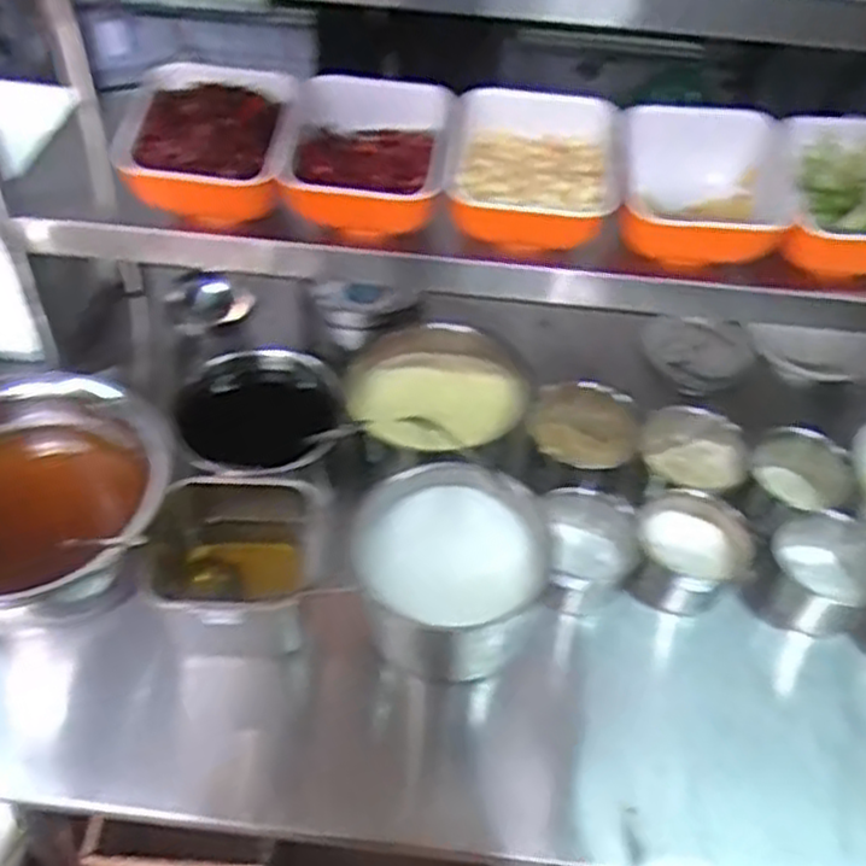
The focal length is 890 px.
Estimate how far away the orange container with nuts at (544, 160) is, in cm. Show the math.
Opposite edges: (447, 171), (618, 171)
Real size ≈ 17.7 cm
Size in pixels = 618 - 447 = 171 px
Distance = focal length * real size / size in pixels = 890 * 17.7 / 171 = 92.1 cm
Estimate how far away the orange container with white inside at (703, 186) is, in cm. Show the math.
Opposite edges: (619, 214), (787, 215)
Real size ≈ 17.0 cm
Size in pixels = sqrt((787 - 619)^2 + (215 - 214)^2) = 168 px
Distance = focal length * real size / size in pixels = 890 * 17.0 / 168 = 90.1 cm
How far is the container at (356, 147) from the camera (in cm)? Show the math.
Opposite edges: (381, 79), (356, 239)
Real size ≈ 16.8 cm
Size in pixels = sqrt((381 - 356)^2 + (239 - 79)^2) = 162 px
Distance = focal length * real size / size in pixels = 890 * 16.8 / 162 = 92.3 cm
